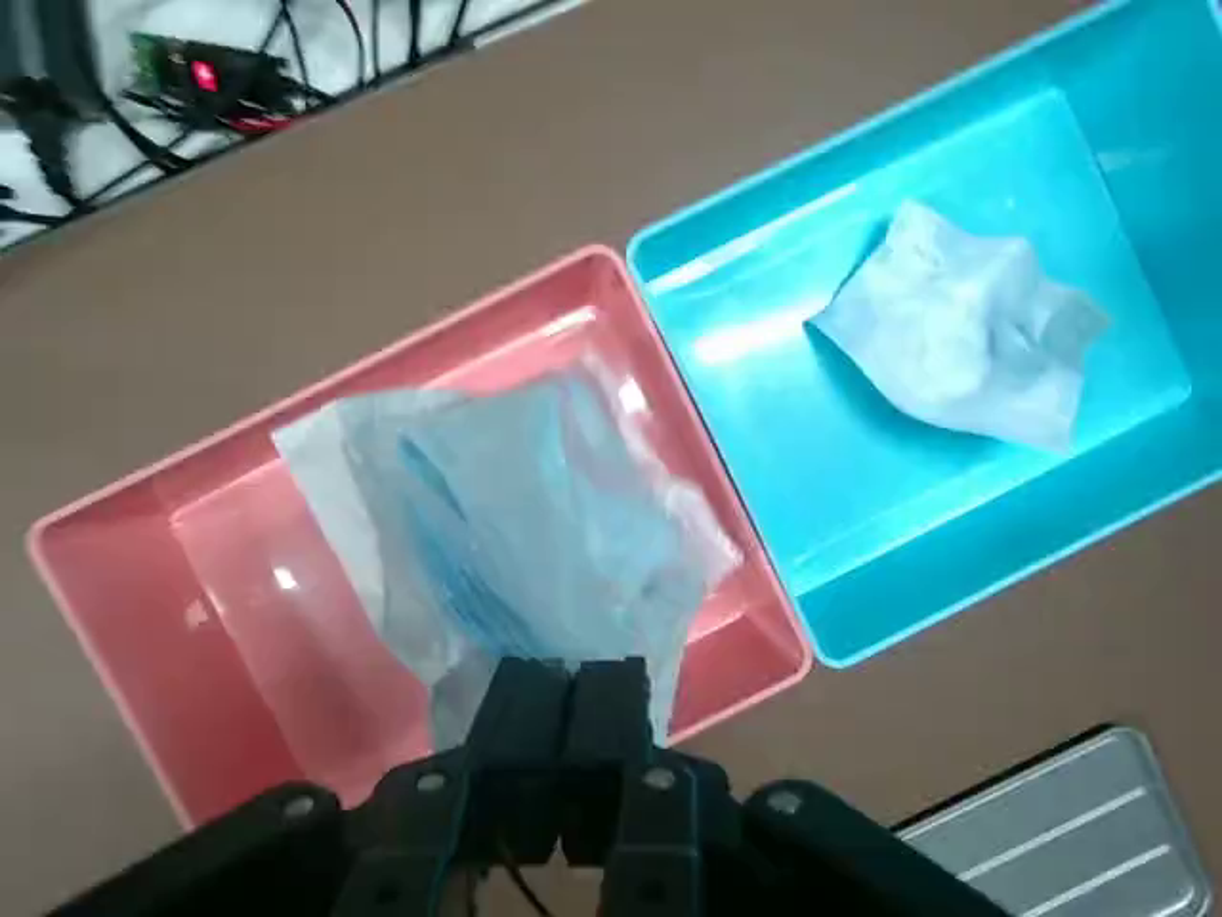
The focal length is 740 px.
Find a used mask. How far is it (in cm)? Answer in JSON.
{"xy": [955, 325], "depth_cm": 45.5}
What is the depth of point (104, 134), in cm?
46.4
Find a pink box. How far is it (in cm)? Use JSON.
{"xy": [231, 629], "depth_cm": 45.9}
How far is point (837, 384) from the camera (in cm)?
46.5
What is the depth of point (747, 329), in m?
0.461
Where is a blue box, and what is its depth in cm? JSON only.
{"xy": [898, 524], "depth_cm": 47.0}
